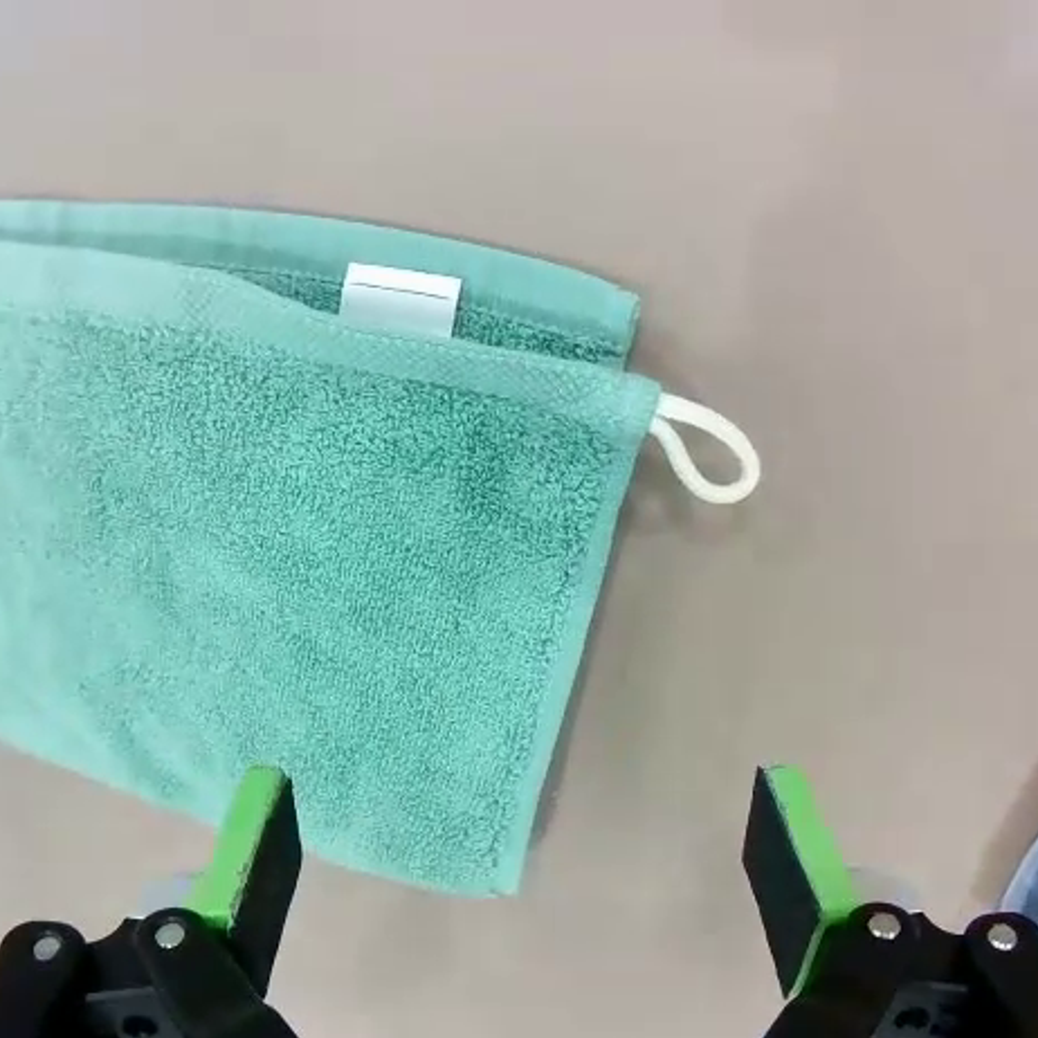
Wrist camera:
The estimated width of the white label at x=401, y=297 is 1.6 cm.
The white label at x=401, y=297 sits 20.8 cm from the camera.
